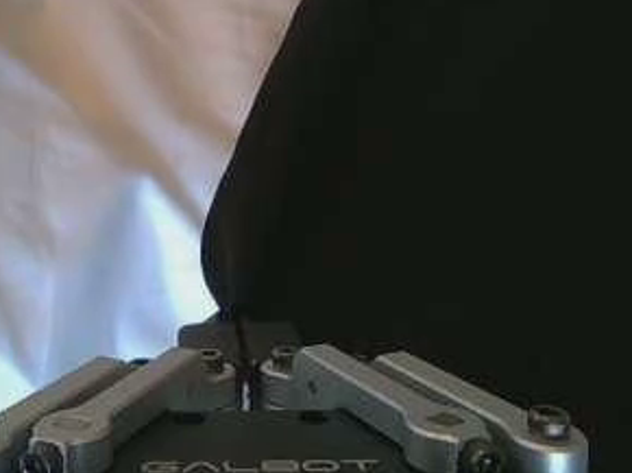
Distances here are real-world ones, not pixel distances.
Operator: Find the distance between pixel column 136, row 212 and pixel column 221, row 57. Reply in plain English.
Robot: Close to 3.9 inches.
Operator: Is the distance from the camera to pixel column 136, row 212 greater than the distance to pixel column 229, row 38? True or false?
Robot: false
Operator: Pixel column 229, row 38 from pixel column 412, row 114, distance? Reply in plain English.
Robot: Around 3.7 inches, point to point.
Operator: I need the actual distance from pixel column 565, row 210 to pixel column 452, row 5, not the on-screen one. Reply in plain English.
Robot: They're about 5.1 inches apart.
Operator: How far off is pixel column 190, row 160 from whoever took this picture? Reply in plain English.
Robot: 14.0 inches, roughly.
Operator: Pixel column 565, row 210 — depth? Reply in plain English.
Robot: The camera is 15.1 inches from pixel column 565, row 210.
